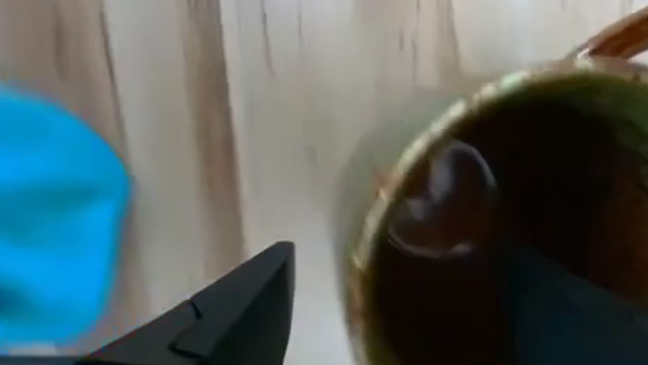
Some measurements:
- Locate the brown mug with one point.
- (574, 210)
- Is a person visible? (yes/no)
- No
